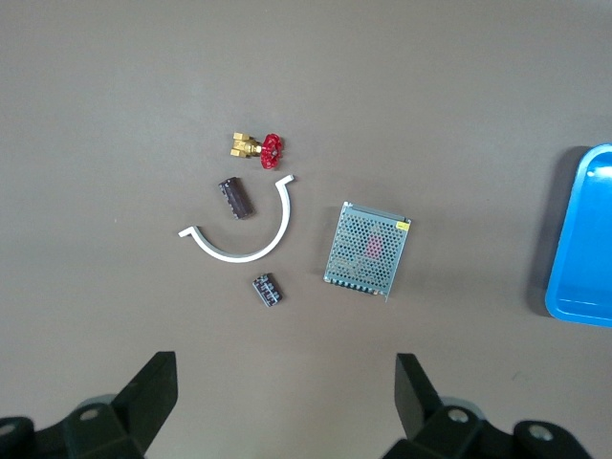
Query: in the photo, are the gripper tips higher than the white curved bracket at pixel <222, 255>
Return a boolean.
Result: False
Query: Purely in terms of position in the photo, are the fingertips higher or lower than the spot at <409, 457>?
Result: Higher
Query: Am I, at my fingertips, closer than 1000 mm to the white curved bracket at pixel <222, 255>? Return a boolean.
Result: True
